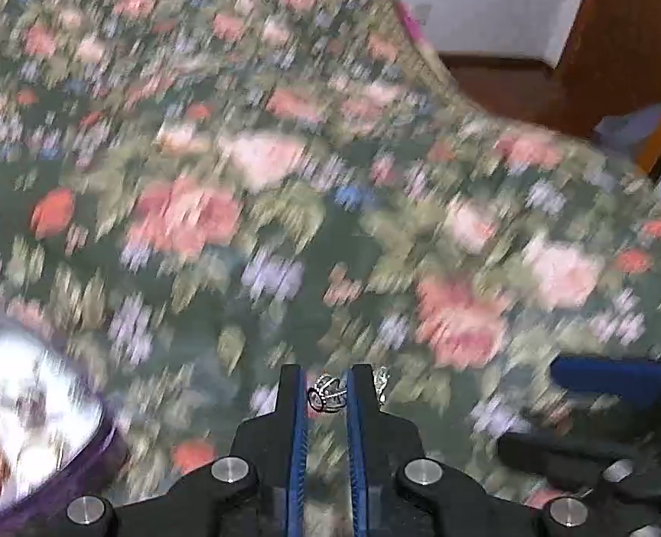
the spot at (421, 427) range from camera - 8 inches.
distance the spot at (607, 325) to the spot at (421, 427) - 5 inches.
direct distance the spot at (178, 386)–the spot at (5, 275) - 5 inches.
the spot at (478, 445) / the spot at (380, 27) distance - 28 inches.
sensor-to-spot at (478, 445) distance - 8 inches.
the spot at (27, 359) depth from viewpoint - 7 inches.
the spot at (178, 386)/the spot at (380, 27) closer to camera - The spot at (178, 386).
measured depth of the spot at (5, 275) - 8 inches.
